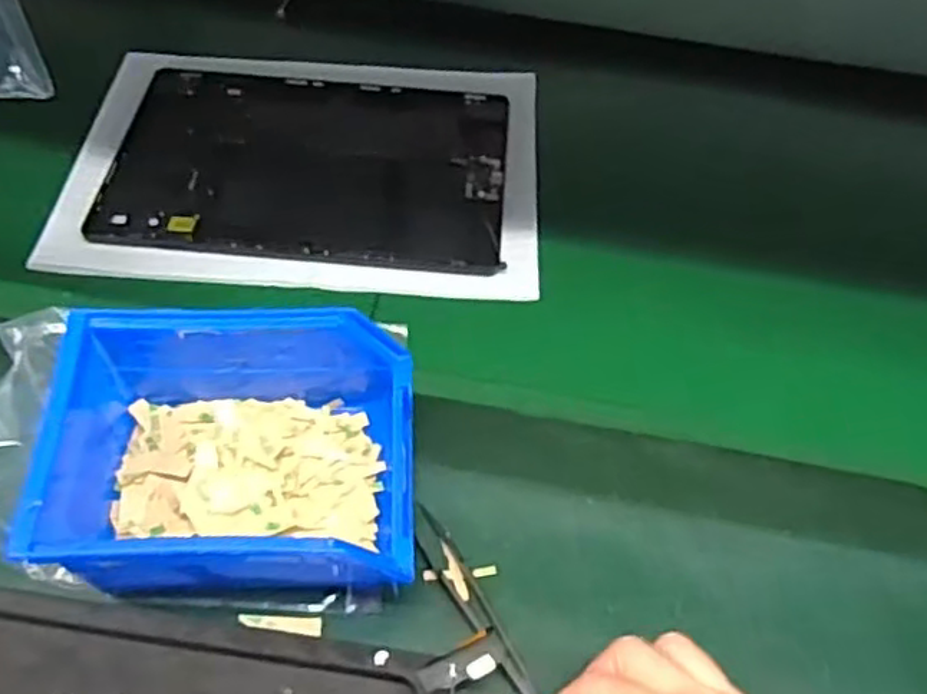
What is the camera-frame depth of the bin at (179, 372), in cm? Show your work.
Opposite edges: (30, 451), (412, 449)
True size parallel to the image plane ≈ 16.1 cm
Apparent size = √((412 − 30)² + (451 − 449)²) = 382 px
Focal length ≈ 840 px
Distance from the camera = focal length × true size / apparent size = 840 × 16.1 / 382 = 35.4 cm
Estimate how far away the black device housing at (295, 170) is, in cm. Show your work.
Opposite edges: (115, 154), (503, 186)
True size parallel to the image plane ≈ 24.0 cm
Apparent size = √((503 − 115)² + (186 − 154)²) = 389 px
Distance from the camera = focal length × true size / apparent size = 840 × 24.0 / 389 = 51.8 cm
